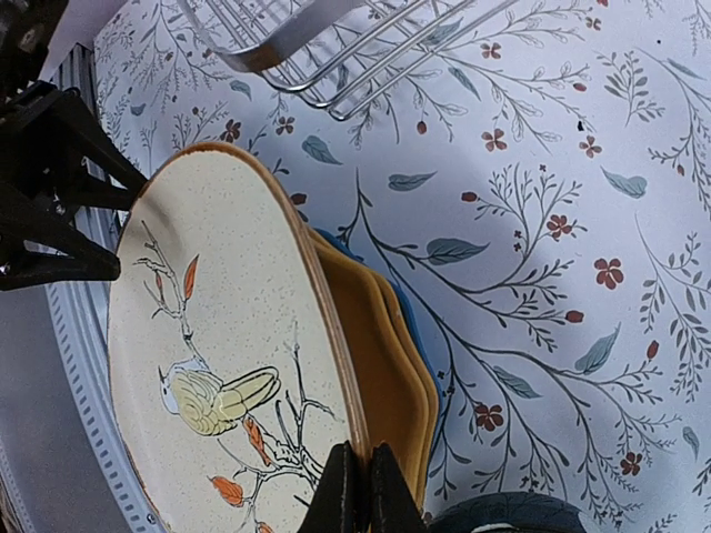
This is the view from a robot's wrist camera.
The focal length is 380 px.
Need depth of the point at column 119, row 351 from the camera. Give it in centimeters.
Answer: 19.3 centimeters.
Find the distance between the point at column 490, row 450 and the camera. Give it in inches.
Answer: 6.8 inches.
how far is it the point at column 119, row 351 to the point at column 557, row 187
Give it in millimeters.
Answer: 264 millimeters.
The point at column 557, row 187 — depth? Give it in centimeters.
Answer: 17.6 centimeters.
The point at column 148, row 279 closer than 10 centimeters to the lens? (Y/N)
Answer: N.
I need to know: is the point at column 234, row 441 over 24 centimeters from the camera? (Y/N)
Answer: N.
